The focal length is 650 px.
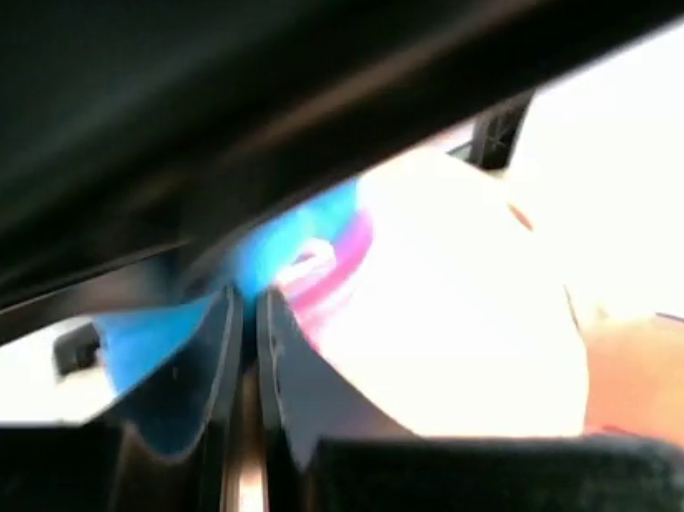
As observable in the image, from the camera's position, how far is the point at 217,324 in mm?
114

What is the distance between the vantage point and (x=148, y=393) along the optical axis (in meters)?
0.084

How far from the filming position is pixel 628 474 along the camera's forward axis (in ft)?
0.117

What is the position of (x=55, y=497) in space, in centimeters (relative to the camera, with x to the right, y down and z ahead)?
(-1.4, 1.2, 3.1)

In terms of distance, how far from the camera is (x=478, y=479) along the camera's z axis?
3.4 cm

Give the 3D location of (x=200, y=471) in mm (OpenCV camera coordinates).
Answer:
(-9, 14, 42)

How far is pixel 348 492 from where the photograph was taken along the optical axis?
3.4cm

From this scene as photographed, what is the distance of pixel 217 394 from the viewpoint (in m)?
0.085

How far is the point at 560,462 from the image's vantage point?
0.117ft

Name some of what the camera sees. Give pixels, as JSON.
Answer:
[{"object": "peach doll", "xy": [453, 288]}]

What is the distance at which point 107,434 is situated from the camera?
0.112ft
